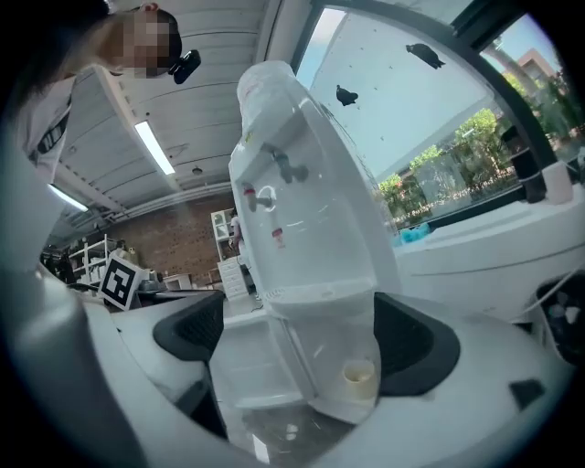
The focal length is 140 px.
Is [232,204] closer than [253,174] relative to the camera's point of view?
No

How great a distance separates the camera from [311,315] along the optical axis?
0.207 m

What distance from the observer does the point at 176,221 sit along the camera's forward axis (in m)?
3.031

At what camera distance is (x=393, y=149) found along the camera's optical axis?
0.606 meters

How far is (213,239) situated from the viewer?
3191 millimetres

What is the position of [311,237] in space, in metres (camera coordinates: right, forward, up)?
(0.032, 0.242, -0.011)

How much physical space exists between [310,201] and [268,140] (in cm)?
15.6

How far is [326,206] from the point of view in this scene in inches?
8.38

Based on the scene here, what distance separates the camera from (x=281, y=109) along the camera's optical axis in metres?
0.213

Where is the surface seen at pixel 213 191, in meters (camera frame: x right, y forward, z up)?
(-2.078, 3.233, 1.032)

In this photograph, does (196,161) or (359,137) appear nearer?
(359,137)

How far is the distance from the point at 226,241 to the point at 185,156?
7.011 ft

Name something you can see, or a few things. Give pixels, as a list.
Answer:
- small pale cup (357, 372)
- white water dispenser (303, 218)

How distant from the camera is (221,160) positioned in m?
2.784

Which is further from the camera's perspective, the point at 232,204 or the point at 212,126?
the point at 232,204

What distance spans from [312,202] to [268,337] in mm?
379

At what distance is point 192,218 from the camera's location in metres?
3.158

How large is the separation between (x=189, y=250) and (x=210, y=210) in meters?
1.176
